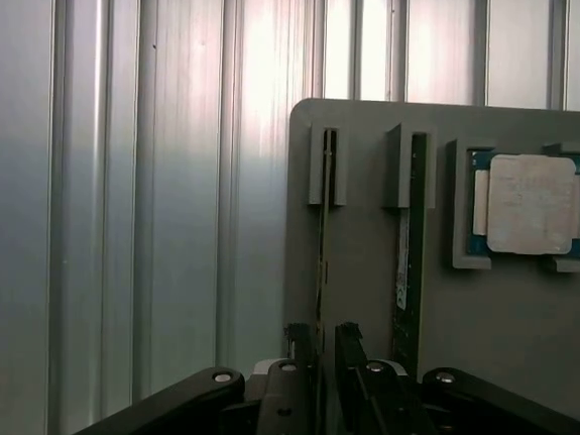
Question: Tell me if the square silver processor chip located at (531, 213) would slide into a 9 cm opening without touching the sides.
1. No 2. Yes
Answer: 2.

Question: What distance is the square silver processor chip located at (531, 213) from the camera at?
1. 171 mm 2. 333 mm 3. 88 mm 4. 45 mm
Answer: 1.

